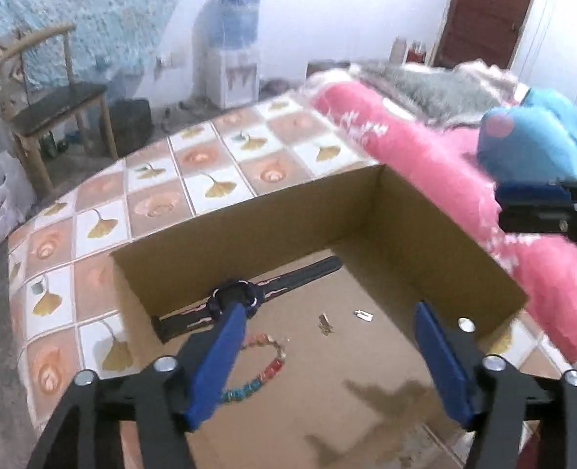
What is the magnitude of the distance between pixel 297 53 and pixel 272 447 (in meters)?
2.06

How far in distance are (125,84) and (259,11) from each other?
860mm

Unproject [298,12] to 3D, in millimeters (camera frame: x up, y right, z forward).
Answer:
(1376, 9, 1513)

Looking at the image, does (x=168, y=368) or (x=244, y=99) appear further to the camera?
(x=244, y=99)

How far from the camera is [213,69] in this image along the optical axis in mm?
1493

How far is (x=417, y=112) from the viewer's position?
602 millimetres

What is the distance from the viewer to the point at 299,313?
12.25 inches

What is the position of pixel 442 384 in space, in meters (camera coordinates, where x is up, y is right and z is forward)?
(-0.046, 0.045, 0.074)

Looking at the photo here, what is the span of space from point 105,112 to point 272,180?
960 mm

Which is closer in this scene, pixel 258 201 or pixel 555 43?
pixel 258 201

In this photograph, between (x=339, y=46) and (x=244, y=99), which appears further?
(x=339, y=46)

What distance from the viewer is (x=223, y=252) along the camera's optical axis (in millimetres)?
285

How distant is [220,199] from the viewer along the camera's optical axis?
429 mm

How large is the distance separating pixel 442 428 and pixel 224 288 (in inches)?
10.56

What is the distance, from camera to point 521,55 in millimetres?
1584

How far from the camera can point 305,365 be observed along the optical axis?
27.3cm

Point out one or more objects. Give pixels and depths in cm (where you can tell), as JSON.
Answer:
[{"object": "colourful bead bracelet", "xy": [260, 369]}, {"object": "wooden chair", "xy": [54, 109]}, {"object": "open cardboard box", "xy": [427, 217], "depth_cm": 29.0}, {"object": "black wristwatch", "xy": [236, 295]}, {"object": "pink quilt", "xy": [427, 148], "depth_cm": 50.2}, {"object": "blue soft toy", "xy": [539, 134], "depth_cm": 38.6}]

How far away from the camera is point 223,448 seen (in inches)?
8.36
